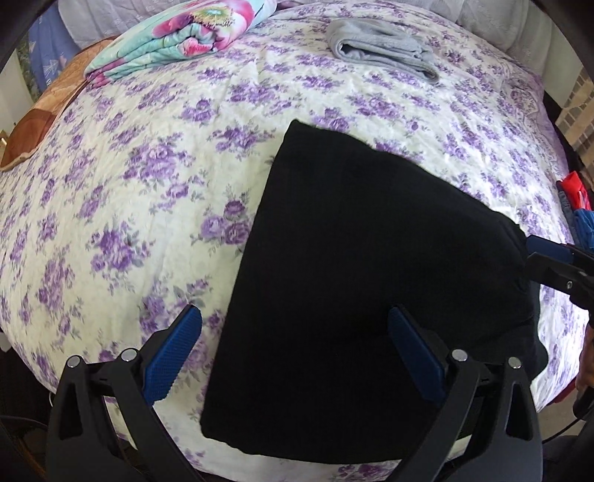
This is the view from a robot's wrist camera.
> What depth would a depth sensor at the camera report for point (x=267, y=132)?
0.215m
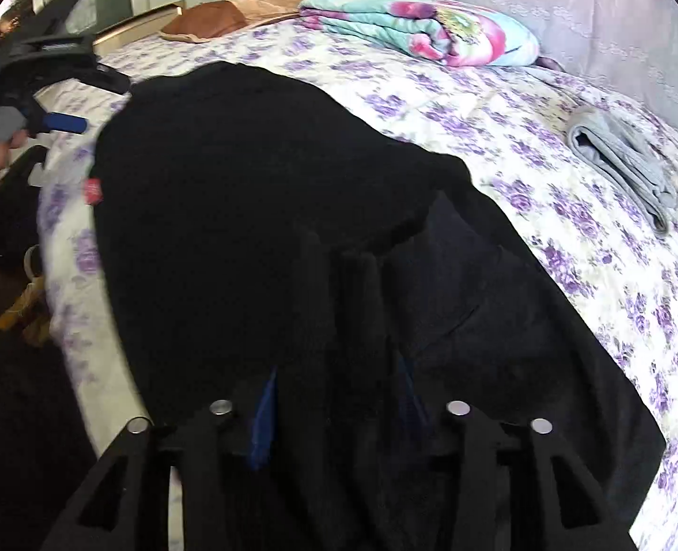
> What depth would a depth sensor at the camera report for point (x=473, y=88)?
0.336m
